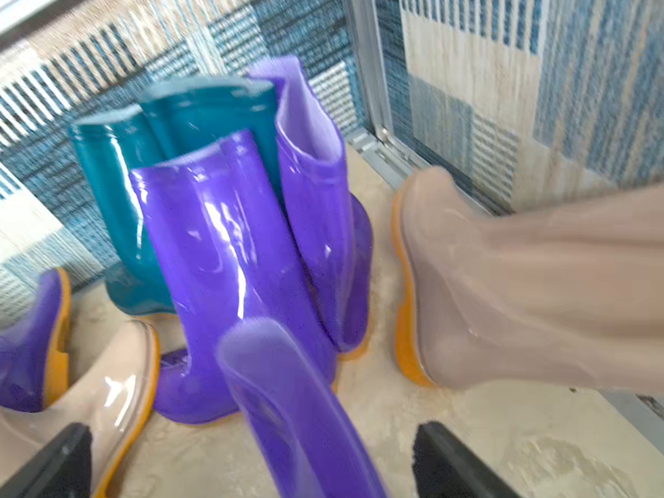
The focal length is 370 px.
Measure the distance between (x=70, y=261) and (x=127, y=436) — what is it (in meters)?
0.370

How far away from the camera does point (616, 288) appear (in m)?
0.308

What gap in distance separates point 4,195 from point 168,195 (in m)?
0.384

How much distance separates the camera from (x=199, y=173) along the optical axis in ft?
1.039

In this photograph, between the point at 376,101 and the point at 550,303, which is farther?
the point at 376,101

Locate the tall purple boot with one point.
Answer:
(303, 455)

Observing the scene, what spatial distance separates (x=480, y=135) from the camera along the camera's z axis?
0.500 m

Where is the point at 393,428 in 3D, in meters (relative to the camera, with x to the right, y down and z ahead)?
(0.055, 0.162, 0.389)

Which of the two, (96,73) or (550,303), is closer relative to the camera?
(550,303)

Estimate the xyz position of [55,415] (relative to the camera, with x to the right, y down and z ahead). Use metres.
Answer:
(-0.284, 0.162, 0.340)

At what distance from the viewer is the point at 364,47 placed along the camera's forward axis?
23.61 inches

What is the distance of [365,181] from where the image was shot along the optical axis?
0.597 metres

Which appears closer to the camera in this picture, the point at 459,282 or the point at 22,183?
the point at 459,282

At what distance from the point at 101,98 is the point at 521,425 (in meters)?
0.617

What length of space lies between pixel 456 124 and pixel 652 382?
0.348 meters

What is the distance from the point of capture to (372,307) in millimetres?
467

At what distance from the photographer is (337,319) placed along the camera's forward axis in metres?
0.374

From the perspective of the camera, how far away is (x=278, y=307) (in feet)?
1.193
